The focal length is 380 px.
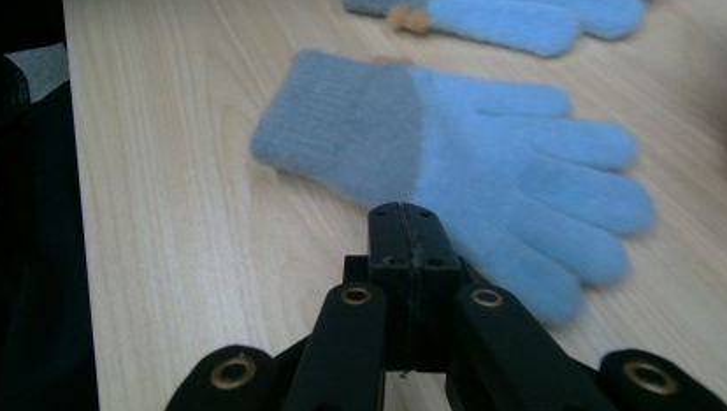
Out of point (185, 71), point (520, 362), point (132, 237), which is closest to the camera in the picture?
point (520, 362)

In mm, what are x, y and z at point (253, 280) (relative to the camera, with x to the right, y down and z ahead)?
(-37, 25, 127)

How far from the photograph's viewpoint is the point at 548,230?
11.4 centimetres

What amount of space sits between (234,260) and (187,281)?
1.7cm

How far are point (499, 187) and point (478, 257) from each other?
0.029m

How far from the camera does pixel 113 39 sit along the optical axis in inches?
8.03

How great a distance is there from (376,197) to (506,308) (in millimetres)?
55

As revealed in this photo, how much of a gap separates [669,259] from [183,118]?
0.188 meters

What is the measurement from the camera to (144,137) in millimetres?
165

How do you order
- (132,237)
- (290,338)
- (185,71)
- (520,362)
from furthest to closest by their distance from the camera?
(185,71) → (132,237) → (290,338) → (520,362)

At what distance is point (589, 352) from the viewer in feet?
0.348

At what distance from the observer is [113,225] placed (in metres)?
0.145

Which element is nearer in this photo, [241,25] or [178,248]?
[178,248]

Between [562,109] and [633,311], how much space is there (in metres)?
0.072

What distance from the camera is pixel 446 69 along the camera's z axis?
0.529ft

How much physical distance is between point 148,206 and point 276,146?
0.061 m

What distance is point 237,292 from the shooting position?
4.96 inches

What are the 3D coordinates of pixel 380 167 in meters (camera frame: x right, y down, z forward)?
(0.005, -0.012, 0.121)

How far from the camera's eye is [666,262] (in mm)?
115

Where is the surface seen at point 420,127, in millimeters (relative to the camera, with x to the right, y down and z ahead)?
(20, -27, 131)

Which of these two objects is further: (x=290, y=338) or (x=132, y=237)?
(x=132, y=237)

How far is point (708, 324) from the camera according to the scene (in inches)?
4.17

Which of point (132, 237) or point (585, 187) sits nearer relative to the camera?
point (585, 187)
